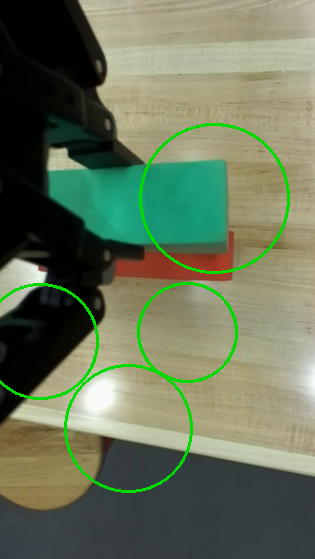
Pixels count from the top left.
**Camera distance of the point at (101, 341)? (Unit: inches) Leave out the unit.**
11.6

